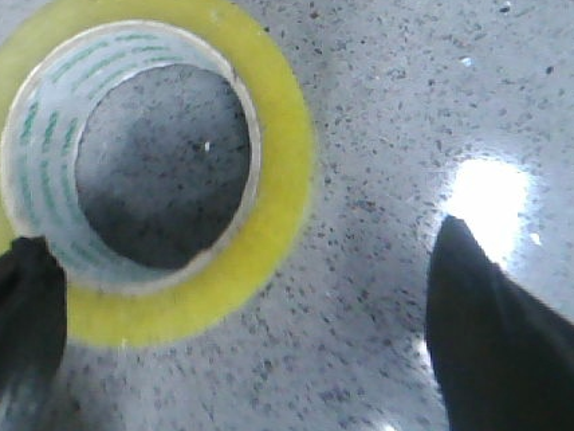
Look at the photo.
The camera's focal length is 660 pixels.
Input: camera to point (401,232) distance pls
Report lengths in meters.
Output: Approx. 0.233 meters
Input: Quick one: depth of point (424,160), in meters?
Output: Approx. 0.232 meters
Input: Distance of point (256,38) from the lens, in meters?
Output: Approx. 0.192 meters
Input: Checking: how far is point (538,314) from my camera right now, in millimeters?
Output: Approx. 93 millimeters
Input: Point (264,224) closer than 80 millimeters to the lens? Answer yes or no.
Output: No
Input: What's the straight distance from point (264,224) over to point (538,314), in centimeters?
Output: Approx. 10.6 centimeters
